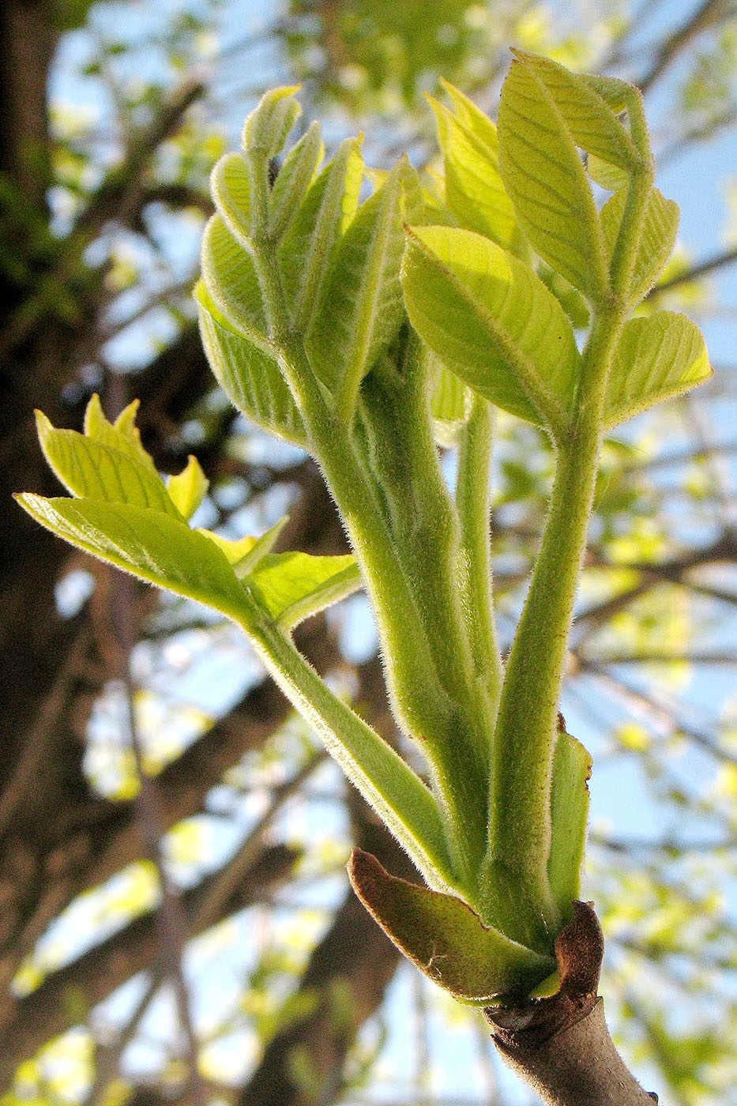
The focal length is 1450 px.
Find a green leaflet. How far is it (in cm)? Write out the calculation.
Position in the image: (362, 293)
Endpoints: (337, 412), (400, 160)
Size in the image = sqrt((400 - 337)**2 + (412 - 160)**2) = 260 px
Physical size ~ 3.0 cm
Distance from the camera = focal length * physical size / size in the image = 1450 * 3.0 / 260 = 16.7 cm
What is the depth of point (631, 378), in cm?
16.3
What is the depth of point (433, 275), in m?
0.154
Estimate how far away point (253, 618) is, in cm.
17.1
